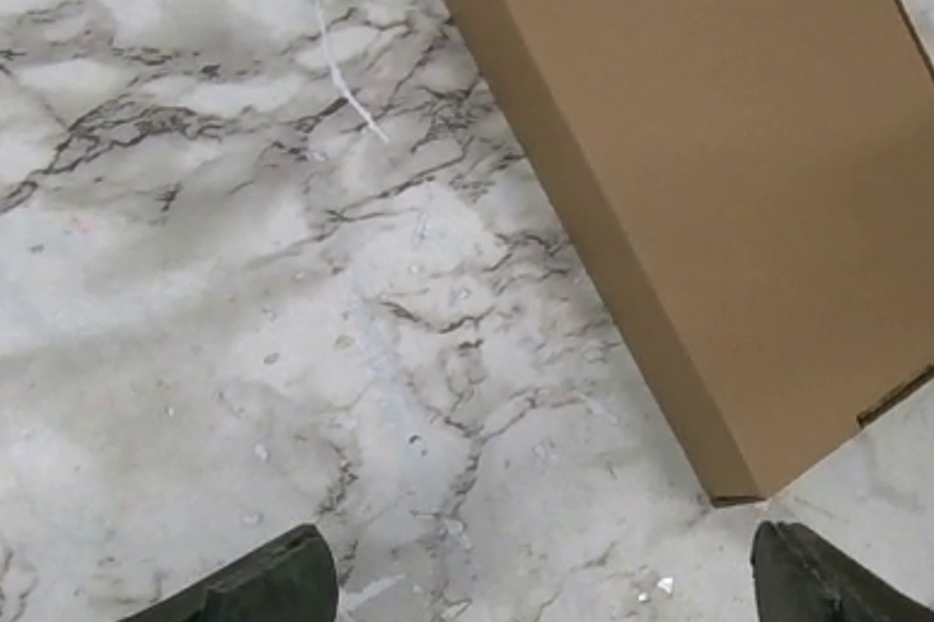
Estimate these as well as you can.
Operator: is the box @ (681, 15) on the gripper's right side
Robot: yes
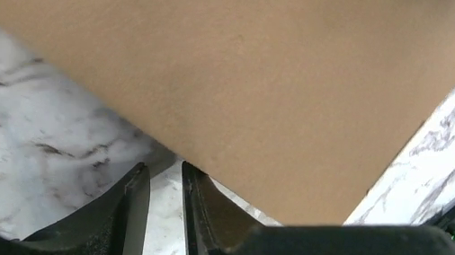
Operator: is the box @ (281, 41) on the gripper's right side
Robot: yes
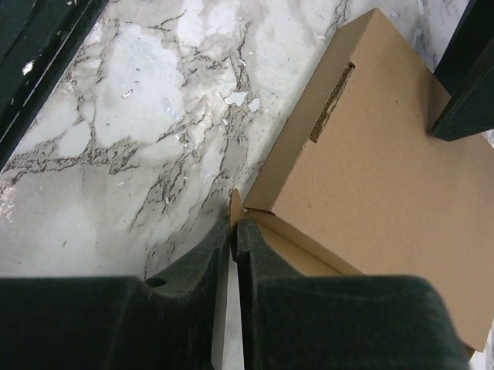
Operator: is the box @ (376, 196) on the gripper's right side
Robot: yes
